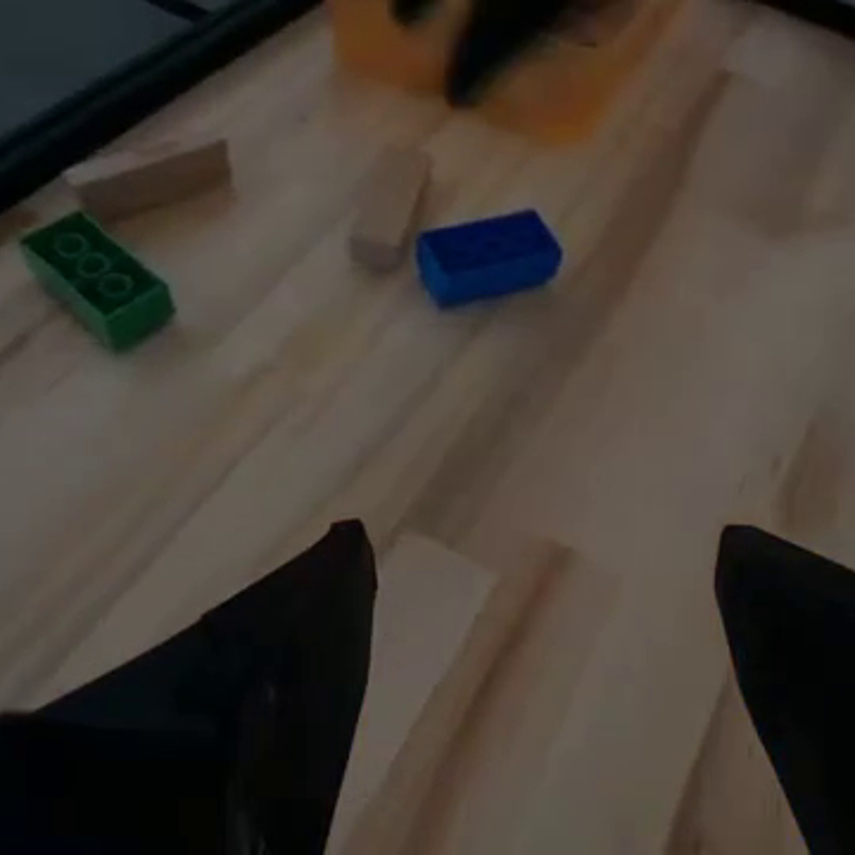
Q: For the green block seen at [98, 281], what's the left/right correction for the gripper? Round it. Say it as you would aloud.
A: Eighteen centimetres left.
Q: Which direction and how far sideways to align the fingertips with the blue block seen at [488, 252]? Round it. Say it as you would aloud.
A: One centimetre left.
